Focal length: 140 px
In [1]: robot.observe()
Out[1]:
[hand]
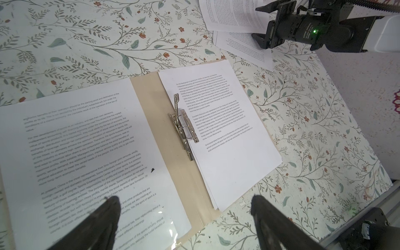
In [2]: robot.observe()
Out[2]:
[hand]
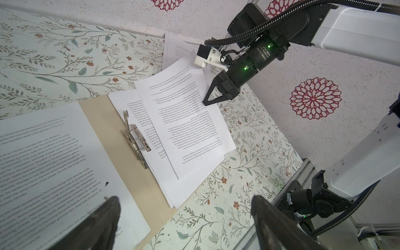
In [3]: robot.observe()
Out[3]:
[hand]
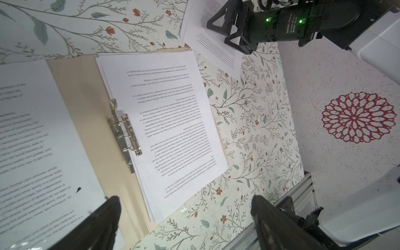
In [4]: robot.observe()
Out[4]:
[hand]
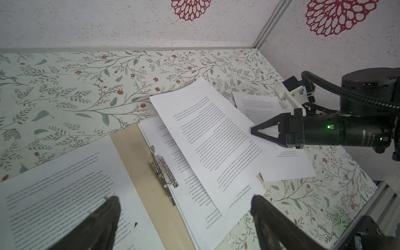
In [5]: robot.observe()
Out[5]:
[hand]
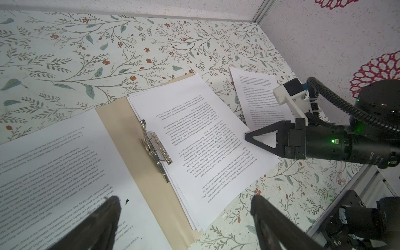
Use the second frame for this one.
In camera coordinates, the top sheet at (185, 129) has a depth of 41 cm.
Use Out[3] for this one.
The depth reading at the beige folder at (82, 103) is 23 cm.
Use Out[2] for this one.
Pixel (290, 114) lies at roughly 70 cm from the camera.
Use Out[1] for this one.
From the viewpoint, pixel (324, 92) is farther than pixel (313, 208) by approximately 19 cm.
